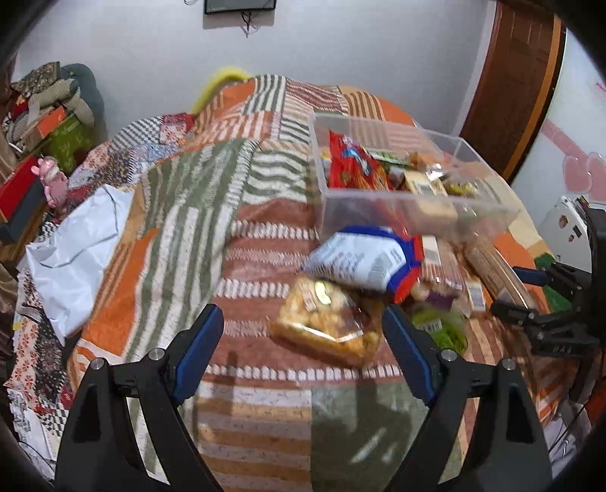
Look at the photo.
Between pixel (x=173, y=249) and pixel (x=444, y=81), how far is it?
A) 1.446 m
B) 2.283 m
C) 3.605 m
B) 2.283 m
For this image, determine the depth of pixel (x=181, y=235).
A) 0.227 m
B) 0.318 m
A) 0.227 m
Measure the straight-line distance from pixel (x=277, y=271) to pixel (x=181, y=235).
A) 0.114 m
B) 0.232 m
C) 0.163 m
A) 0.114 m
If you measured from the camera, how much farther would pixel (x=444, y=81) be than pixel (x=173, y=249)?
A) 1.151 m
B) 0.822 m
A) 1.151 m
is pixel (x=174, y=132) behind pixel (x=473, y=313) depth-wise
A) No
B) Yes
B) Yes
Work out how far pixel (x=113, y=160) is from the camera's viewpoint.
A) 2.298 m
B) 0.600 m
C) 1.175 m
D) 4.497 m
B) 0.600 m
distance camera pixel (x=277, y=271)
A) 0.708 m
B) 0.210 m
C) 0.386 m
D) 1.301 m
B) 0.210 m
